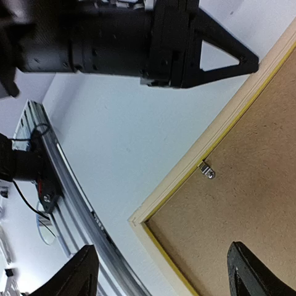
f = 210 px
| side offset from the fingertips to the backing board located at (291, 142) (cm; positive means right) | +11 |
| the backing board located at (291, 142) along-axis offset from the jaw tips (cm) | 9 |
